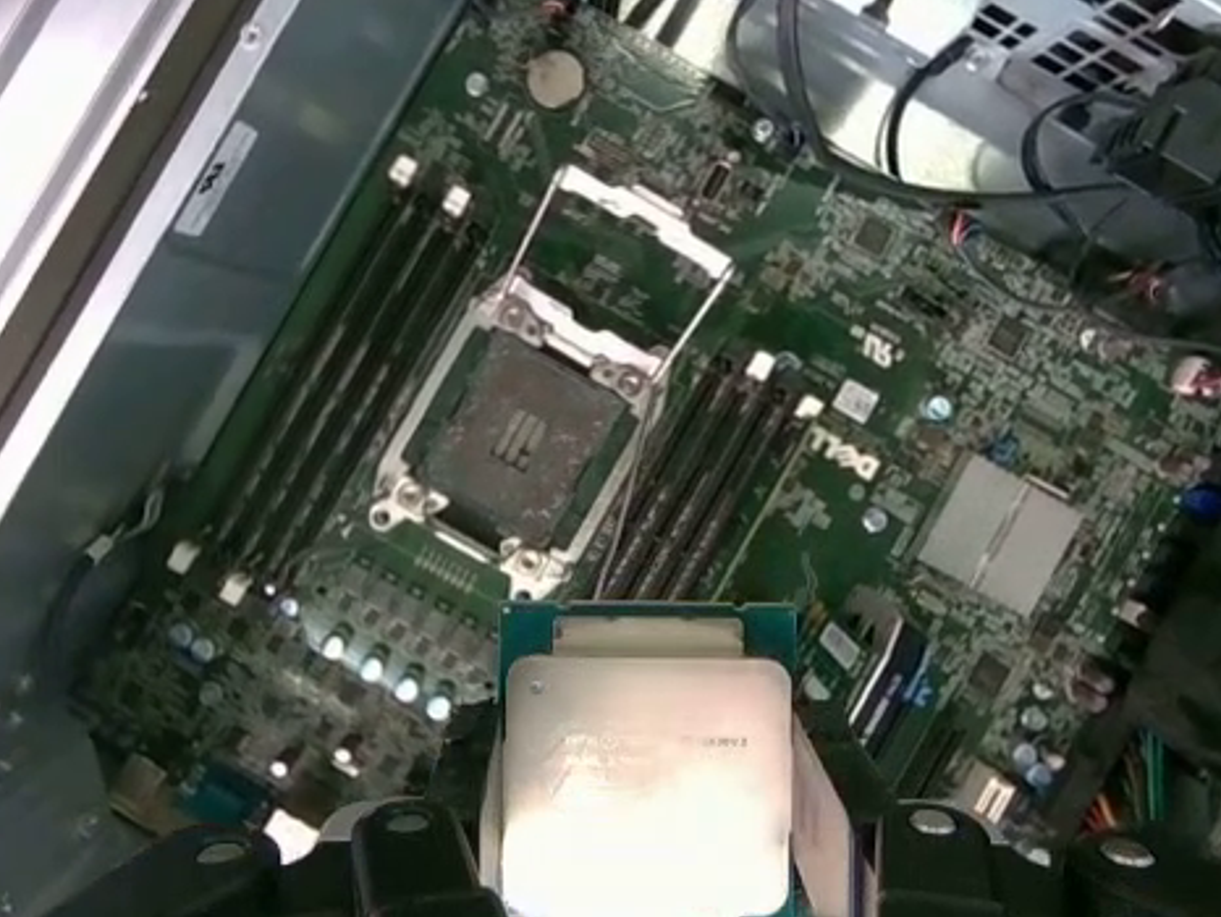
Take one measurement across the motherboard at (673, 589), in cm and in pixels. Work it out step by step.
Actual span ≈ 30.6 cm
Edges: (266, 357), (1042, 800)
Span in pixels = √((1042 - 266)² + (800 - 357)²) = 894 px
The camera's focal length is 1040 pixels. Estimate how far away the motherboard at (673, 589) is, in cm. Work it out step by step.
Depth = focal length × actual span / span in pixels = 1040 × 30.6 / 894 = 35.6 cm
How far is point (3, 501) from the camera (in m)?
0.209
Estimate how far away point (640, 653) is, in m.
0.167
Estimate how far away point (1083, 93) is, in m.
0.373
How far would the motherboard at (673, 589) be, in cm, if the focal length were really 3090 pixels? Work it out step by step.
Depth = focal length × actual span / span in pixels = 3090 × 30.6 / 894 = 105.8 cm
